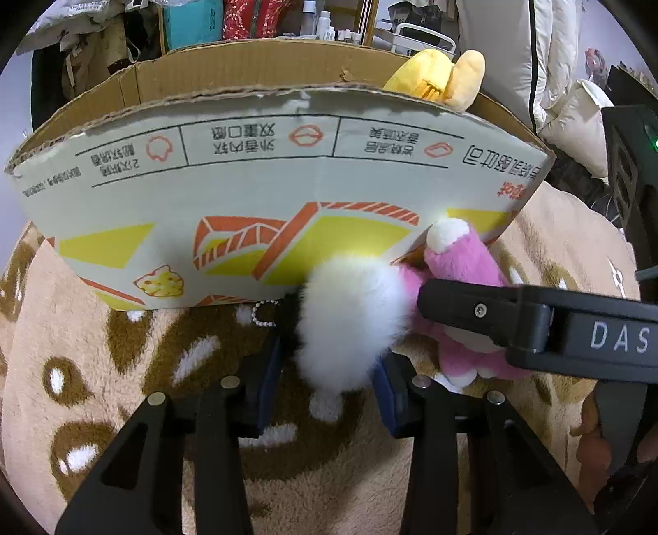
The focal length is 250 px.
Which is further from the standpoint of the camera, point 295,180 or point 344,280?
point 344,280

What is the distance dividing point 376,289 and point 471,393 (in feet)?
0.344

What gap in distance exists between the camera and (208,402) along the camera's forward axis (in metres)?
0.066

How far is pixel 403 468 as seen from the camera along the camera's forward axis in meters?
0.102

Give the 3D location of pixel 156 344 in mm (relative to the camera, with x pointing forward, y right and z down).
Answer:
(116, -96, 43)

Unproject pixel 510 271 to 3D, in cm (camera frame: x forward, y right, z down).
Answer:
(18.6, 16.8, 0.3)

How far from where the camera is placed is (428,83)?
10.6 cm

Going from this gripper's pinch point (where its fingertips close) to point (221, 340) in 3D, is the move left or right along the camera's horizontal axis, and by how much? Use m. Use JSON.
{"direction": "left", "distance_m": 0.056}

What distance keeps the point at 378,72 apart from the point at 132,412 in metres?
0.285

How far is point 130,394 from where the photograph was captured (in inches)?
3.82

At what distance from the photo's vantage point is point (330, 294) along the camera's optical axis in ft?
0.319

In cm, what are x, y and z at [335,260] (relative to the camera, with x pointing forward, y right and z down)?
(10.6, 0.4, -0.3)

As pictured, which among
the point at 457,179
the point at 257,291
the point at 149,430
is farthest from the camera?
the point at 257,291

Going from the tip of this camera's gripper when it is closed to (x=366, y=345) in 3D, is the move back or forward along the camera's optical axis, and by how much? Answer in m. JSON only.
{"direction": "back", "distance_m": 0.038}

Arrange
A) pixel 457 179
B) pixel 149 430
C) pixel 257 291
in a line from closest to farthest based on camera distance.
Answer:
pixel 149 430 < pixel 457 179 < pixel 257 291

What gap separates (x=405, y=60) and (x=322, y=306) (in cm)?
20.0

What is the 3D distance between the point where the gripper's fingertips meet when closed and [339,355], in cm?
4.1

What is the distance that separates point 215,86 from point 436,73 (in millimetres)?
152

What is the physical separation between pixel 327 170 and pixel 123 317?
143 mm

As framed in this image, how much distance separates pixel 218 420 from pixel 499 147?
12.9cm

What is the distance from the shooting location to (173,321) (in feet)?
0.408

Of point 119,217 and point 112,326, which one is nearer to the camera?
point 119,217

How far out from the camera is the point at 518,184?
0.087 meters

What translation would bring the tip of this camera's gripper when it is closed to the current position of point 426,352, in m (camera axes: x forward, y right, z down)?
(0.007, 0.061, 0.015)

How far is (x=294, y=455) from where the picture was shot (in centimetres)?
10.1

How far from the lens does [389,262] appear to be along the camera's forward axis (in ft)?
0.405
